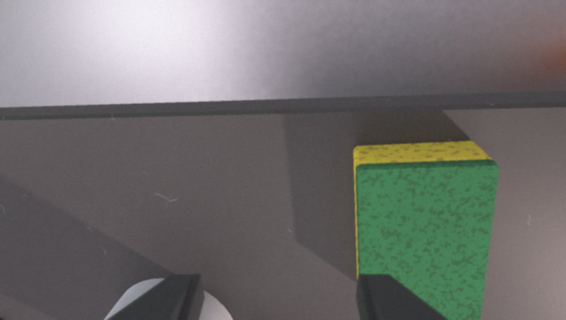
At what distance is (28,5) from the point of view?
0.81 metres

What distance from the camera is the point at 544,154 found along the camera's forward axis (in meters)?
0.18

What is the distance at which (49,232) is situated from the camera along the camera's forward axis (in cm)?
24.3

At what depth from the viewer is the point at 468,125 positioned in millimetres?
179

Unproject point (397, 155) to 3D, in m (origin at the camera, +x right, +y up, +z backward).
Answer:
(0.054, 0.002, -0.171)

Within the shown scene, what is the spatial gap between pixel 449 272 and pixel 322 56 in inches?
25.55

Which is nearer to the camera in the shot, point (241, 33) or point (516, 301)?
point (516, 301)

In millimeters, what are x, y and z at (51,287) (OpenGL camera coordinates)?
(-168, -93, -263)

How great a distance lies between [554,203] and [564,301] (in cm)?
6.6

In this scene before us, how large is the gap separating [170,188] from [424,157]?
0.469 feet

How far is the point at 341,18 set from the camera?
731 millimetres

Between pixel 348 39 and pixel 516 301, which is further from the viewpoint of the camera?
pixel 348 39

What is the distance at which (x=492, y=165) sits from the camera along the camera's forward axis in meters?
0.15

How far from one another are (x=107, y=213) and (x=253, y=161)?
0.10 metres

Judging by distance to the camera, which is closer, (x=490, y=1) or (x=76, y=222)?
(x=76, y=222)

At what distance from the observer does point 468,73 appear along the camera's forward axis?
0.74m

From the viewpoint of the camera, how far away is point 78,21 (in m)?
0.81
